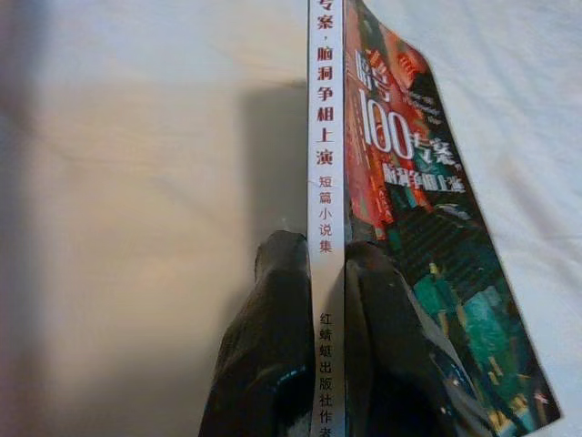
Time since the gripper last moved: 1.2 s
Operator: Estimate how far from the lens the point at 43,119 is. Round it.
Robot: 0.15 m
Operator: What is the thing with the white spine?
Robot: It is a paperback book with Chinese writing on it.
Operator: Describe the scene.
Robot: A paperback with Chinese text on its white spine and colourful cover stands on a pale, cloth-like surface. Two dark gripper fingers reach in from the bottom of the view, on either side of the spine.
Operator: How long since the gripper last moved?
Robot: The gripper last moved 1.2 s ago.
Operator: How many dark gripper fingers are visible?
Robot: Two fingers.
Operator: Between the point at 313,251 and the book at pixel 428,255, what's closest to the camera?
Robot: the point at 313,251
Operator: Which sits further from the lens, the point at 335,350 or the point at 480,24?
Robot: the point at 480,24
Operator: How far apart are the point at 335,350 and the book at pixel 428,255 in real space, point to point? Round it.
Robot: 0.08 m
